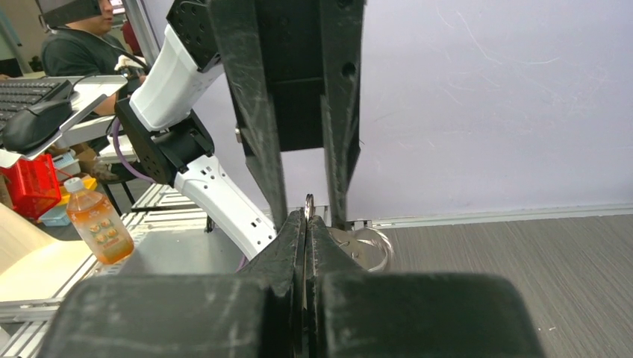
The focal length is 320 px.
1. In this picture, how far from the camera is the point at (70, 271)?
Approx. 0.73 meters
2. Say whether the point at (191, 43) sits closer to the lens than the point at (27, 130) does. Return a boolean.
True
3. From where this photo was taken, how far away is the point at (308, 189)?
Approx. 0.78 meters
